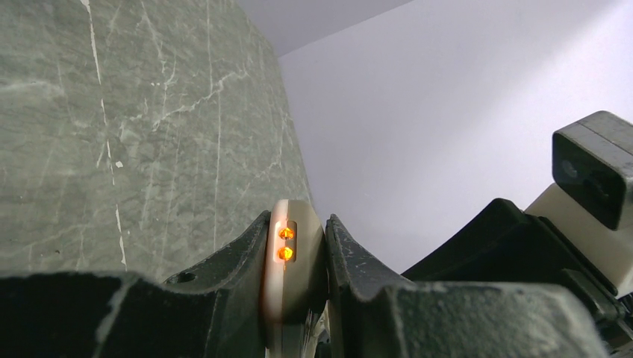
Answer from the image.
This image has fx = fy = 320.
From the camera's point of view, is pixel (257,139) or pixel (243,312) farther away?
(1) pixel (257,139) (2) pixel (243,312)
1
How far from pixel (257,139) is pixel (281,342)?
(1) 52.3 cm (2) 33.3 cm (3) 82.4 cm (4) 21.1 cm
1
Looking at this photo, what's the depth of pixel (607,209)?
(1) 26.0 cm (2) 14.5 cm
2
With pixel (281,342) as zero, what's the depth of pixel (20,265)?
(1) 8.6 cm (2) 18.2 cm (3) 4.1 cm (4) 38.3 cm
1
Measure how far pixel (20,265) and pixel (607,209) are from each other.
(1) 15.1 cm (2) 31.6 cm (3) 66.0 cm
2
Does pixel (496,121) lie farther from the camera than pixel (110,29)?
(1) Yes (2) No
1
How much distance lies between pixel (243,312) and pixel (496,121), point to point?
(1) 22.5 cm (2) 166.2 cm (3) 43.8 cm (4) 85.3 cm
4
